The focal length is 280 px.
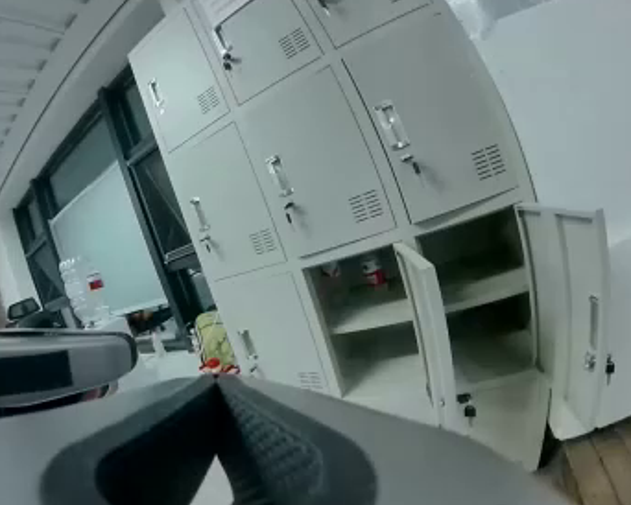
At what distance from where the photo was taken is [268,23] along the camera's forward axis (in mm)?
622

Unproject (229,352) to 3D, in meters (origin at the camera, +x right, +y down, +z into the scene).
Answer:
(-0.481, 0.609, 1.560)

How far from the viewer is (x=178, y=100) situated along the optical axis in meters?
0.730

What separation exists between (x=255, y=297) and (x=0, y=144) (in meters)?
3.328

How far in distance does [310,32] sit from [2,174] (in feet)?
11.780

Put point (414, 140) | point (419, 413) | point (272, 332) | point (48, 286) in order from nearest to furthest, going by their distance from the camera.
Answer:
point (414, 140) → point (419, 413) → point (272, 332) → point (48, 286)

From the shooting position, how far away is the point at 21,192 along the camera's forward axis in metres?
2.102

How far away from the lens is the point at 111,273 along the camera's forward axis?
199.7cm

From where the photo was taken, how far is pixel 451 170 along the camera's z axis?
2.028ft

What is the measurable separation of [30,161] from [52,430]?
3416 millimetres

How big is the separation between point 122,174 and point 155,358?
4.797ft

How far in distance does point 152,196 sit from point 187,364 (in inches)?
48.39

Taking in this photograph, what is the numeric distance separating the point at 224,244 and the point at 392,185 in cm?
48.8

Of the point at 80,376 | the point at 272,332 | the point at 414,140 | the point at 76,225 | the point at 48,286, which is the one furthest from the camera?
the point at 48,286

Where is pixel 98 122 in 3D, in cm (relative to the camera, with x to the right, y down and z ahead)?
(-182.5, -118.1, 178.0)

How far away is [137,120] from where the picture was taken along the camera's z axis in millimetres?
1695

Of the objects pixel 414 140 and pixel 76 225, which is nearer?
pixel 414 140

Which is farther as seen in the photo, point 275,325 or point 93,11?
point 93,11

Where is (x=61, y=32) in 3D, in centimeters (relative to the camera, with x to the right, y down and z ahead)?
(-169.1, -167.0, 110.0)

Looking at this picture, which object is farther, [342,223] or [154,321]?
[154,321]

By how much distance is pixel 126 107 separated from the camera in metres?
1.693

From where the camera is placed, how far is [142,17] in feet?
4.028

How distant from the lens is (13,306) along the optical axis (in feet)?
5.321
